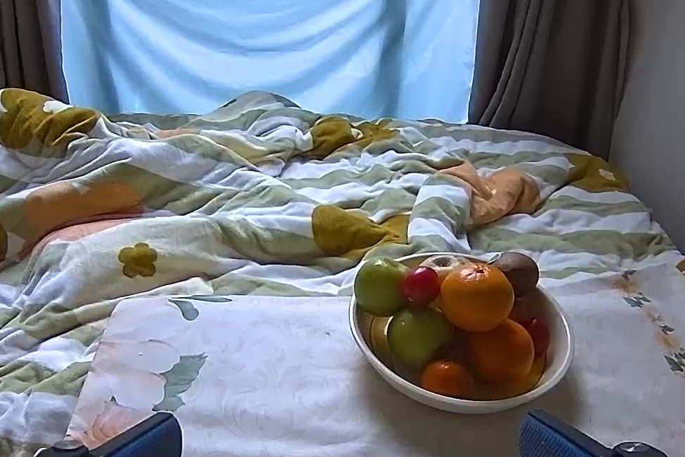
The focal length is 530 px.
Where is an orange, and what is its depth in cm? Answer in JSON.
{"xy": [476, 296], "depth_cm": 37.6}
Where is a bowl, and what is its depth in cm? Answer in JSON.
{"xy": [559, 356], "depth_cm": 41.5}
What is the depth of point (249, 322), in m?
0.461
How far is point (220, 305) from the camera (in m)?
0.479
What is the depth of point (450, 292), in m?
0.384
